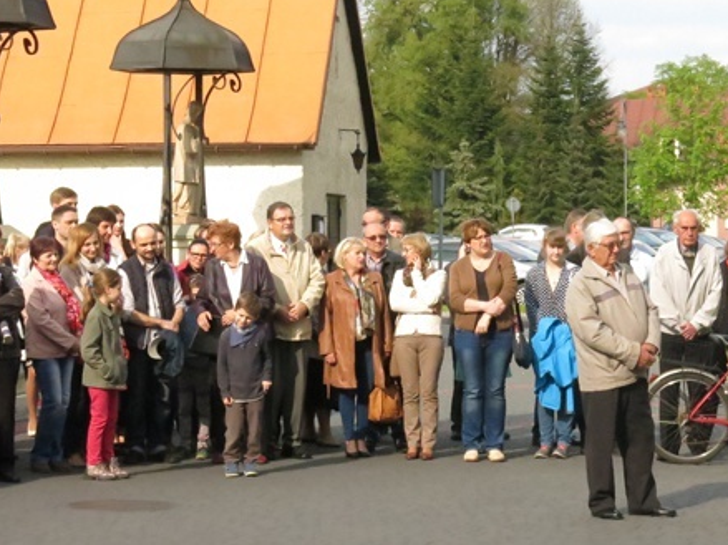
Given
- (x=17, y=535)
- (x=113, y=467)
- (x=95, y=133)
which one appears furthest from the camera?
(x=95, y=133)

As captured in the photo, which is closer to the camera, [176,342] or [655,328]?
[655,328]

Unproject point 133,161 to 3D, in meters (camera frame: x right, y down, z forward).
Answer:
(-4.63, -2.23, 41.59)

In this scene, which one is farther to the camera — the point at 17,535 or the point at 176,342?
the point at 176,342

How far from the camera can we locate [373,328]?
54.0 feet

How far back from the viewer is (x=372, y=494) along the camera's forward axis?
1377cm

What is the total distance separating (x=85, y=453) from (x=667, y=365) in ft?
15.1

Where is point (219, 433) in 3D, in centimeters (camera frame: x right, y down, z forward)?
(-113, 126, 1621)

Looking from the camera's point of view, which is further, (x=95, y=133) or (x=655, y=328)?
(x=95, y=133)

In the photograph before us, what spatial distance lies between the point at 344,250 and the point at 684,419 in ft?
9.95

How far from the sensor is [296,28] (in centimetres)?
4129

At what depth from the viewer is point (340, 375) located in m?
16.3

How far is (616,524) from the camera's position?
12.2m

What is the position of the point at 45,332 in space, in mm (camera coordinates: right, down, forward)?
(-2272, 426, 14779)

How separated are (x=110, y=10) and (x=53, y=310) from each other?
28.6 metres

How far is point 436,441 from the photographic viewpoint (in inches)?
689

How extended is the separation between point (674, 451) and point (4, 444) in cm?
510

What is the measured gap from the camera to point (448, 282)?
646 inches

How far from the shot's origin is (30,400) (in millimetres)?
17407

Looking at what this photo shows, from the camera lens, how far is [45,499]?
13387 millimetres

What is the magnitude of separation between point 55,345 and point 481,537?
4.36 m

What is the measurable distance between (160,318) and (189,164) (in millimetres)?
15025

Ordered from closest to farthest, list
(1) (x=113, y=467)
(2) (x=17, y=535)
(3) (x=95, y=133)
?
(2) (x=17, y=535)
(1) (x=113, y=467)
(3) (x=95, y=133)
